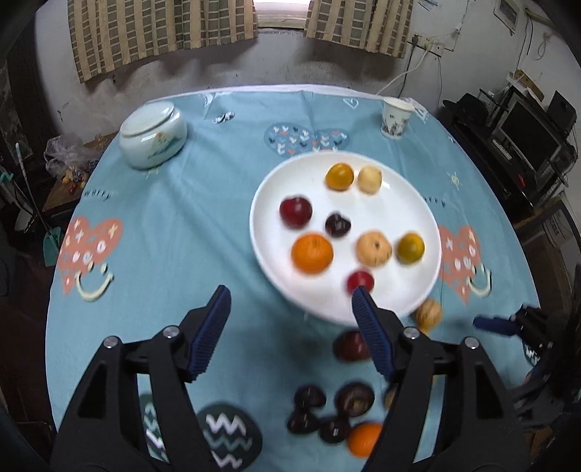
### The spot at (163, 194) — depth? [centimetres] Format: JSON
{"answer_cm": 29.8}

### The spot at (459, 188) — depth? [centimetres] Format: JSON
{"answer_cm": 35.8}

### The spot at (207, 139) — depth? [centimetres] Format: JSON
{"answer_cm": 37.2}

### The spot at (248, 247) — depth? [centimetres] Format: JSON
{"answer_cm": 26.5}

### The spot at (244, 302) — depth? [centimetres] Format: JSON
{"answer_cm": 23.0}

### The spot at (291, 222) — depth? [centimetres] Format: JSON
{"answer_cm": 26.1}

